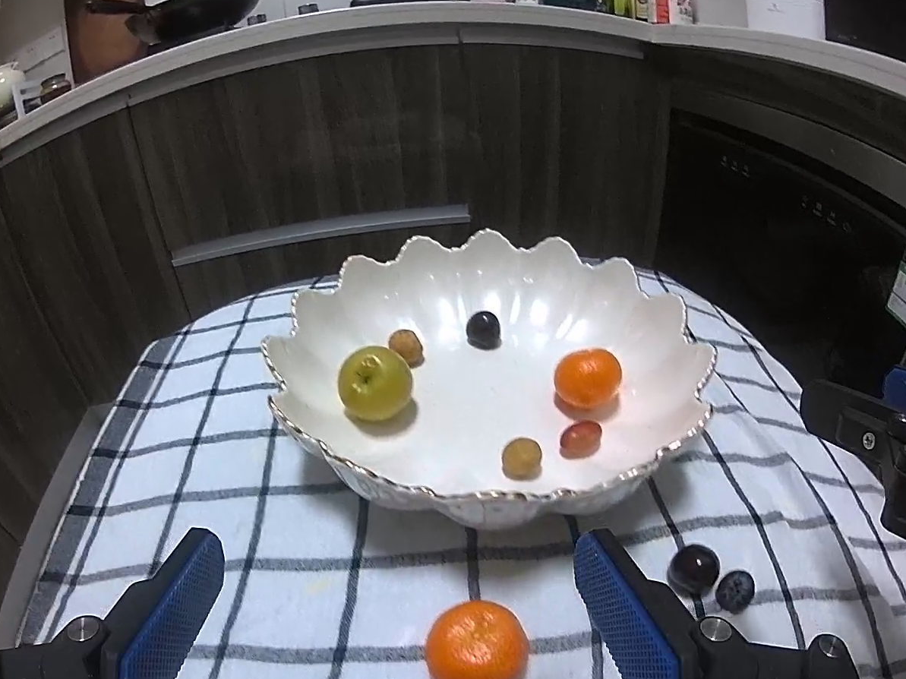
(1) Considering only the green apple at [372, 379] and the mandarin at [478, 646], is the mandarin at [478, 646] in the background or the foreground?
Solution: the foreground
(2) Were both items moved onto the same ray from the camera without changing their distances, which would be the occluded one, the mandarin at [478, 646] or the green apple at [372, 379]?
Solution: the green apple
